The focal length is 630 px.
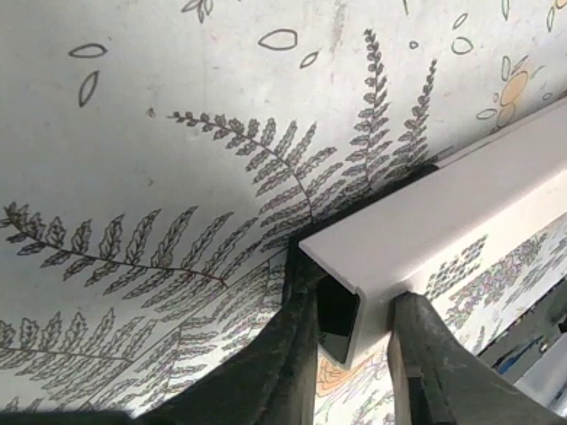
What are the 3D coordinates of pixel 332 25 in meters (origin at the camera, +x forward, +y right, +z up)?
(0.115, 0.009, 0.034)

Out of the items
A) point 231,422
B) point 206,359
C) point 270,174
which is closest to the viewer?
point 231,422

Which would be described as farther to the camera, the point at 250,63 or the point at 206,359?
the point at 206,359

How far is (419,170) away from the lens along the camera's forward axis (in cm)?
17.0

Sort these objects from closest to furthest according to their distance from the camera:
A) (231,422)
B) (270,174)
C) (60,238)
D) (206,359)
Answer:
1. (231,422)
2. (60,238)
3. (270,174)
4. (206,359)

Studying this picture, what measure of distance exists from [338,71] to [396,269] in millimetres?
44

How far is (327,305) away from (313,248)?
1.3 cm

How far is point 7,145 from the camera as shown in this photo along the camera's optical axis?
0.088 metres

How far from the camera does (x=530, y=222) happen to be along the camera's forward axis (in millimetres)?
178

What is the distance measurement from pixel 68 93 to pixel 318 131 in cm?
5.4

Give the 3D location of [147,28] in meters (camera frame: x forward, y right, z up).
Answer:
(0.091, -0.019, 0.026)

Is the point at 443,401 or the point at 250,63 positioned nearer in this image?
the point at 443,401

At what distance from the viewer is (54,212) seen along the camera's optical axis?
0.099 meters

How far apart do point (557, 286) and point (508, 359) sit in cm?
5.9

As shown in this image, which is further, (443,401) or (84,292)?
(84,292)

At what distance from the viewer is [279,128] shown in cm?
12.2

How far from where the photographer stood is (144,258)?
0.118 m

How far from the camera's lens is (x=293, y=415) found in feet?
0.321

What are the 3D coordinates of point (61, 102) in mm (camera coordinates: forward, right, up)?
(90, -30, 15)

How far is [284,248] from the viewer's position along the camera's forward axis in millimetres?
147

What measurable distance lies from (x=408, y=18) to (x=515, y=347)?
0.325 meters

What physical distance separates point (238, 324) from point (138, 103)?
0.232 feet

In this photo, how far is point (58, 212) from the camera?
10.0 cm
